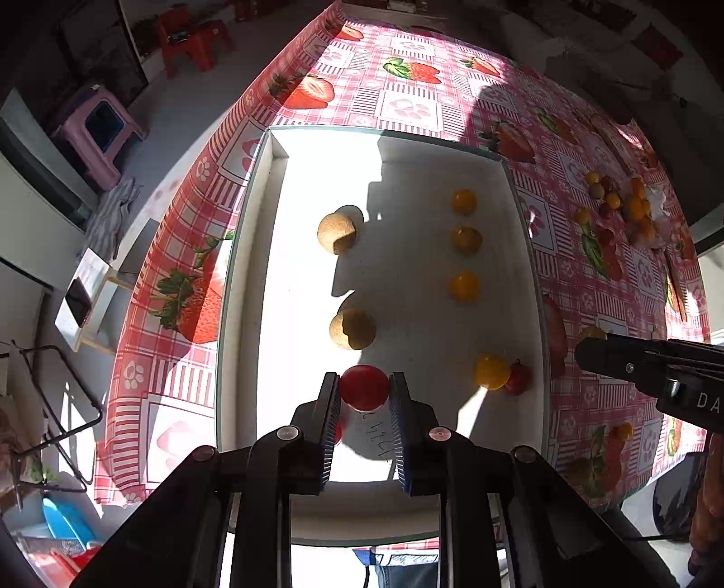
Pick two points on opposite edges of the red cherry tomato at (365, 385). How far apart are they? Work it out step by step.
True size ~ 2.1 cm
Endpoints: (365, 364), (365, 412)
Size in pixels = 412 - 364 = 48 px
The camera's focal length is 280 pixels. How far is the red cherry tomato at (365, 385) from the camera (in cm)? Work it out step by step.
Distance from the camera = focal length * true size / size in pixels = 280 * 2.1 / 48 = 12.2 cm
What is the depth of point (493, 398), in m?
0.180
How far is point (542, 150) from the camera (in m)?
0.272
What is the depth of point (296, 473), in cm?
6.8
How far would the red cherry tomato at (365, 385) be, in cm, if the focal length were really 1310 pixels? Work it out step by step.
Distance from the camera = focal length * true size / size in pixels = 1310 * 2.1 / 48 = 57.3 cm
